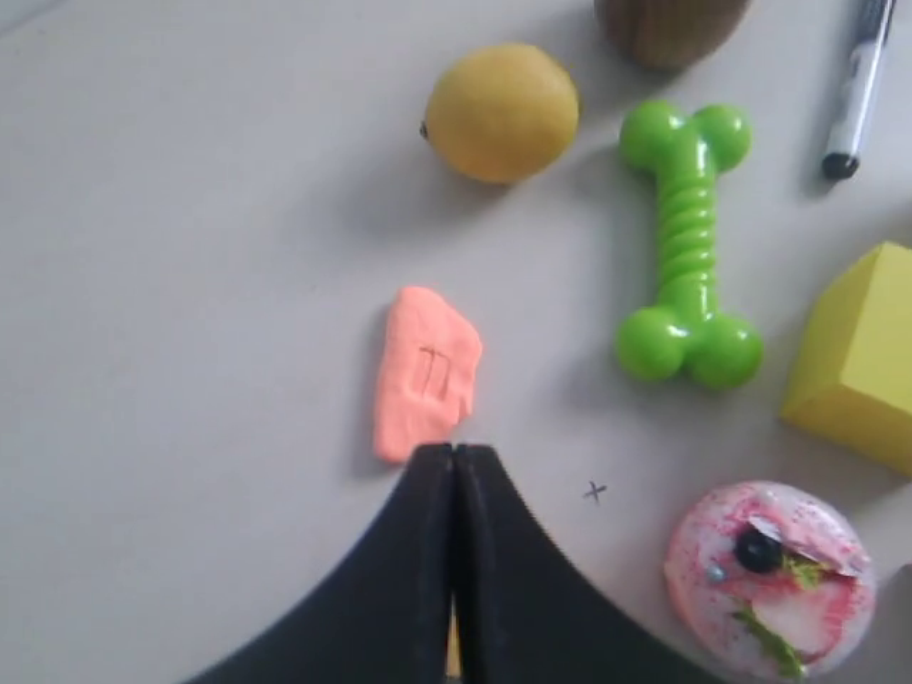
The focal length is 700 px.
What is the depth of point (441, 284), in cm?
33.7
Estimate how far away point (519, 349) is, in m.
0.324
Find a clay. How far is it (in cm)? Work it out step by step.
Pixel: (426, 372)
Edges: (377, 370), (474, 385)
Apparent span = √((474 - 377)² + (385 - 370)²) = 98 px
Physical span ≈ 4.4 cm
Distance from the camera = focal length × physical span / apparent span = 700 × 4.4 / 98 = 31.4 cm
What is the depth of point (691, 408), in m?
0.311
